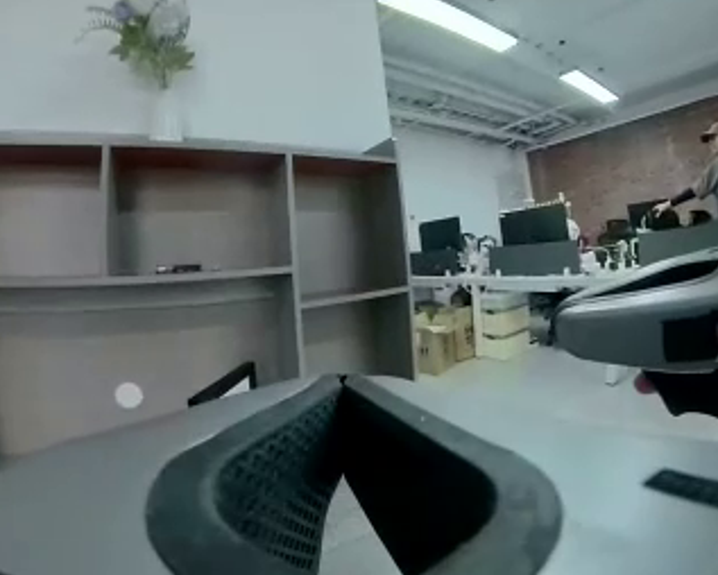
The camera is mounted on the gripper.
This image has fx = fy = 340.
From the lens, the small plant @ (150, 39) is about 43.9 centimetres away.
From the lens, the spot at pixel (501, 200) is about 481.3 centimetres away.
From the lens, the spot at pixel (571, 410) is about 202.6 centimetres away.
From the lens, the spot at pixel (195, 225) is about 63.4 centimetres away.
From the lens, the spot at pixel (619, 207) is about 431.3 centimetres away.
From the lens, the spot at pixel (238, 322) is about 69.1 centimetres away.
